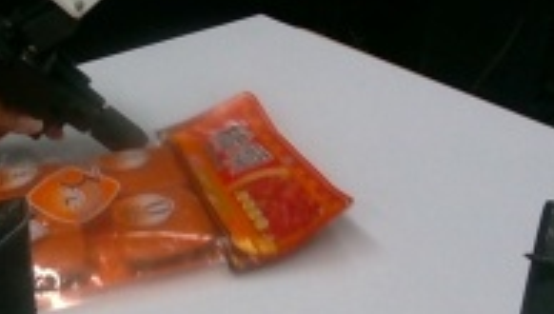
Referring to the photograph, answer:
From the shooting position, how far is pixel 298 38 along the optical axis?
72.5 centimetres

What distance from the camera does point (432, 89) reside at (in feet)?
1.993

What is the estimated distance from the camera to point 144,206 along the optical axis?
1.345 feet

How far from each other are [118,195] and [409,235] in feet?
0.648

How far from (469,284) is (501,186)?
117 millimetres

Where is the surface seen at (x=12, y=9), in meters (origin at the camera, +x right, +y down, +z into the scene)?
(-0.185, -0.103, 0.425)

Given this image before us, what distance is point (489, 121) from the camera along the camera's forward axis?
55.5 cm

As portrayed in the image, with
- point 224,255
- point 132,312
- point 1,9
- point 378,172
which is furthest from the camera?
point 378,172

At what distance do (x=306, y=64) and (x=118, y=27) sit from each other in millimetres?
832

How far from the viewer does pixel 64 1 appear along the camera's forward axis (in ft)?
1.324

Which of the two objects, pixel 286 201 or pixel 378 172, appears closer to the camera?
pixel 286 201

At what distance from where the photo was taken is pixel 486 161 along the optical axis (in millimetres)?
498

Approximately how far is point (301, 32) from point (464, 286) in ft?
1.440

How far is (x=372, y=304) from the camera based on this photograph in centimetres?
35.7

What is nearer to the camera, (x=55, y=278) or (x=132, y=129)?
(x=55, y=278)

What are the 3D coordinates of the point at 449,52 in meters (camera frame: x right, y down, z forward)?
(0.432, -0.261, 1.648)

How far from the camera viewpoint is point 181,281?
36.8 centimetres

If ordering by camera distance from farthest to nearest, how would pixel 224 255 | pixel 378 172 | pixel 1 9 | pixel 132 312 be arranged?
pixel 378 172
pixel 1 9
pixel 224 255
pixel 132 312

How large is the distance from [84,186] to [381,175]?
0.219 metres

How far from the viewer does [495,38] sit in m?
1.628

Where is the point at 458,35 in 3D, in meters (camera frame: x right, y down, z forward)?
(0.445, -0.299, 1.623)

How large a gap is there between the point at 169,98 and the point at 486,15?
120.9 cm
